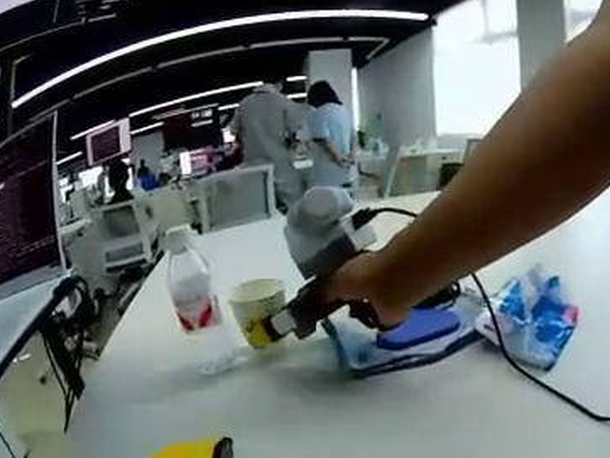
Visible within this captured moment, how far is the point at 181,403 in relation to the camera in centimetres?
36.6

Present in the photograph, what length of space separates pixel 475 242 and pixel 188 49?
225.29 inches

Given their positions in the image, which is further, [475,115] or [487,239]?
[475,115]

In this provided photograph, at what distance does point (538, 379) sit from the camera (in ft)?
0.905

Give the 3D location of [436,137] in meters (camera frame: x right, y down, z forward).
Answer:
(1.752, -1.320, 4.664)

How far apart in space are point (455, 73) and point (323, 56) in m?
2.503

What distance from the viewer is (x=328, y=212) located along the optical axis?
32.3cm

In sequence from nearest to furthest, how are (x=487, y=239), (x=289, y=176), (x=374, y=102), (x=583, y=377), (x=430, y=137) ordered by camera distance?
(x=487, y=239)
(x=583, y=377)
(x=289, y=176)
(x=430, y=137)
(x=374, y=102)

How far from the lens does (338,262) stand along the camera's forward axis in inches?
12.99

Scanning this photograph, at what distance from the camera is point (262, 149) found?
2883mm

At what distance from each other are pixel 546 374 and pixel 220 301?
0.530m

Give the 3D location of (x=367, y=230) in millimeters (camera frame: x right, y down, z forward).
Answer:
(62, 2, 354)

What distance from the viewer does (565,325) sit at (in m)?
0.329

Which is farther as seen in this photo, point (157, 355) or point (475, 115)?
point (475, 115)

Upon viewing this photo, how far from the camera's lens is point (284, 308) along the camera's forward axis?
1.139 ft

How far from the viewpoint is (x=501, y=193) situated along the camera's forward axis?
0.214m

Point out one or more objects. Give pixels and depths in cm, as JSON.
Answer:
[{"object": "bench", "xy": [401, 448], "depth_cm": 24.8}]

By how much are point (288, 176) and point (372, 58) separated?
4.633m
